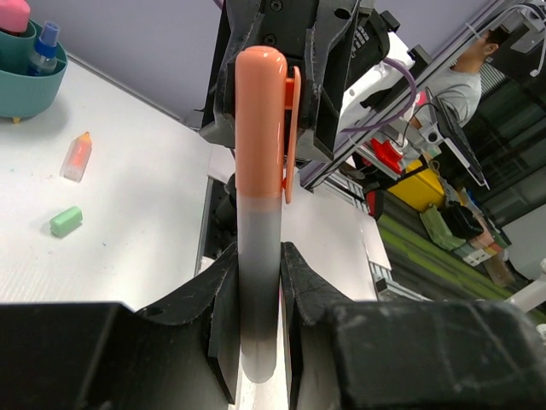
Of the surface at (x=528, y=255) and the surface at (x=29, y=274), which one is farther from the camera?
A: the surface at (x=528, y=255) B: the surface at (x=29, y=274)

A

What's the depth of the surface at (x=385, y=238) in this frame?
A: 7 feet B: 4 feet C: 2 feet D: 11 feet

D

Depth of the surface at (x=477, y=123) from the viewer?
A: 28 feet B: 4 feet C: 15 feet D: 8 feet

C

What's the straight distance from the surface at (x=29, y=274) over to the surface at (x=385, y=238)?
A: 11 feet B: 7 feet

A

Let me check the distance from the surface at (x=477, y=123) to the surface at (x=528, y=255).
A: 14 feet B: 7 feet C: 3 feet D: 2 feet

B

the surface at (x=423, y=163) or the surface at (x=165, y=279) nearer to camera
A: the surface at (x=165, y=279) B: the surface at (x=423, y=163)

A

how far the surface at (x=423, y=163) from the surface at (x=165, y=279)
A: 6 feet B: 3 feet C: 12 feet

A

